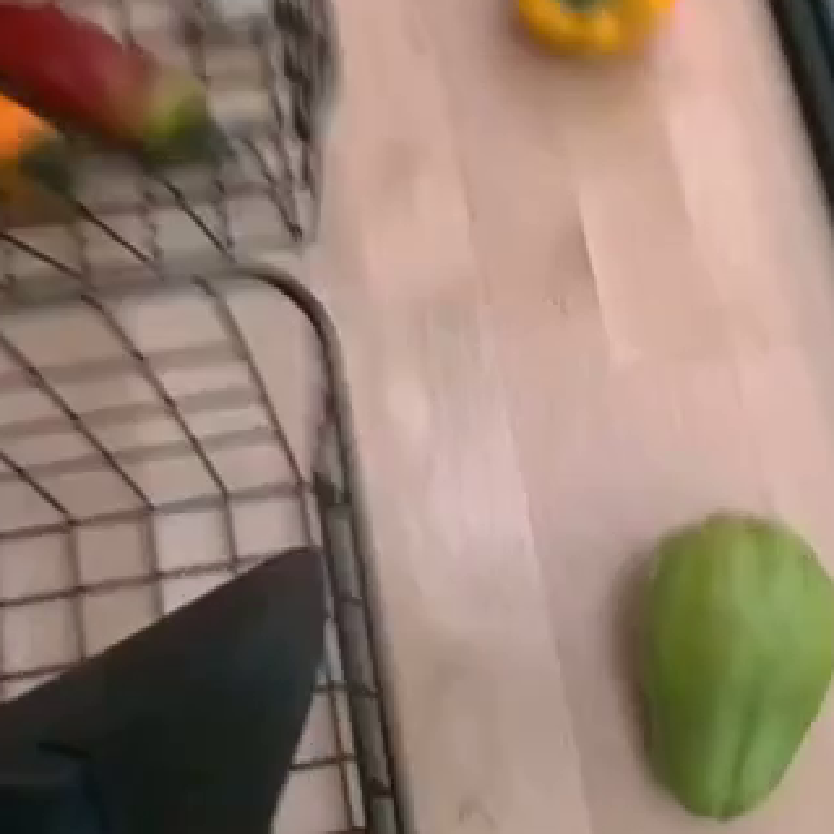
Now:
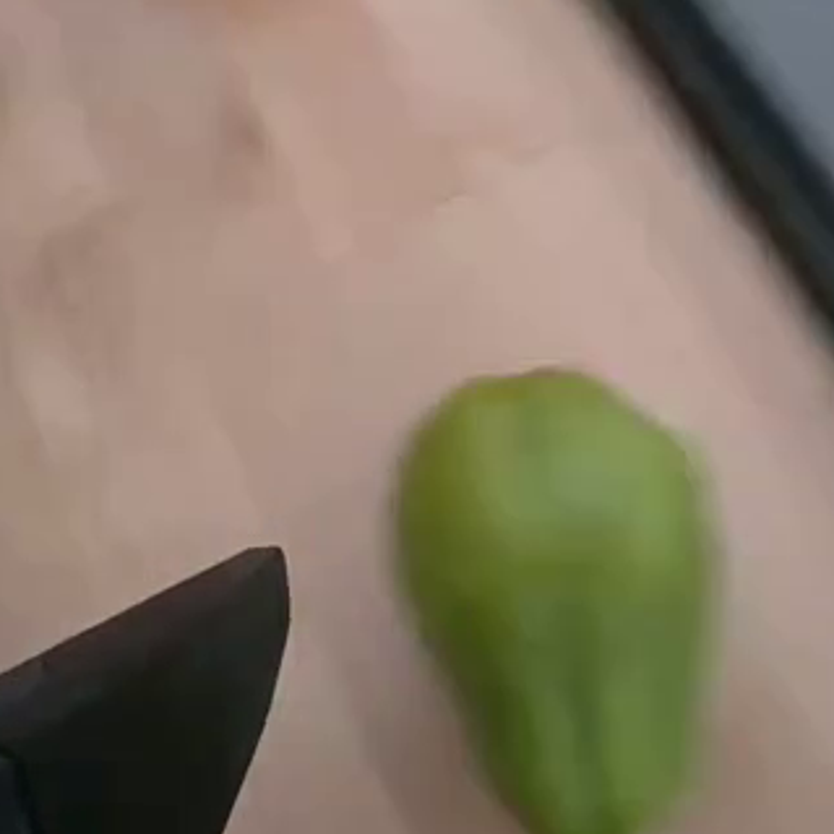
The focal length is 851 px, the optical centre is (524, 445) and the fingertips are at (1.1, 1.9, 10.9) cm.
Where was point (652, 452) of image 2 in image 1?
[829, 601]
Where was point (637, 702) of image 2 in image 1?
[771, 743]
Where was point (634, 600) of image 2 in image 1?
[792, 686]
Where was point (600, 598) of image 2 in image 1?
[775, 678]
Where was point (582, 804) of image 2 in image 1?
[720, 792]
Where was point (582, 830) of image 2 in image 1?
[713, 807]
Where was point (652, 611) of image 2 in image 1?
[799, 694]
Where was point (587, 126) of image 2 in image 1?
[804, 322]
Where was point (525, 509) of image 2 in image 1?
[750, 612]
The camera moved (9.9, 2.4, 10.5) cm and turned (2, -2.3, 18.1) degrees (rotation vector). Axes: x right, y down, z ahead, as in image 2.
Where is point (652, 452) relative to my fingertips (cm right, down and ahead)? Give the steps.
Match in image 1: (829, 601)
Lens distortion: small
With the camera's turn undone = (829, 601) rotated by (-2, 2.3, -18.1) degrees = (908, 524)
Shift in x = 908 − 652 = 256 px
Pixels from centre = 908 − 524 = 384 px
Depth = (focal length × move right − pixels from centre × move ahead) / shift = (851 × 9.9 − 384 × 10.5) / 256 = (8424.9 − 4032) / 256 = 4392.9 / 256 = 17.2 cm
Right of the camera = (x − centre x) × depth / focal length = (652 − 524) × 17.2 / 851 = 2.6 cm
Down from the camera = (y − centre y) × depth / focal length = (452 − 445) × 17.2 / 851 = 0.1 cm
Offset = (right, down, depth) − fingertips = (2.6, 0.1, 17.2) − (1.1, 1.9, 10.9) = (1.5, -1.8, 6.3) cm
Between the fingers? no
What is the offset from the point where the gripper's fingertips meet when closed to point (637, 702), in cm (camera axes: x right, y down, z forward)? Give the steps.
Match in image 1: (771, 743)
Lens distortion: small
With the camera's turn undone = (771, 743) rotated by (-2, 2.3, -18.1) degrees = (899, 681)
Shift in x = 899 − 637 = 262 px
Pixels from centre = 899 − 524 = 375 px
Depth = (focal length × move right − pixels from centre × move ahead) / shift = (851 × 9.9 − 375 × 10.5) / 262 = (8424.9 − 3937.5) / 262 = 4487.4 / 262 = 17.1 cm
Right of the camera = (x − centre x) × depth / focal length = (637 − 524) × 17.1 / 851 = 2.3 cm
Down from the camera = (y − centre y) × depth / focal length = (702 − 445) × 17.1 / 851 = 5.2 cm
Offset = (right, down, depth) − fingertips = (2.3, 5.2, 17.1) − (1.1, 1.9, 10.9) = (1.2, 3.3, 6.2) cm
Between the fingers? no
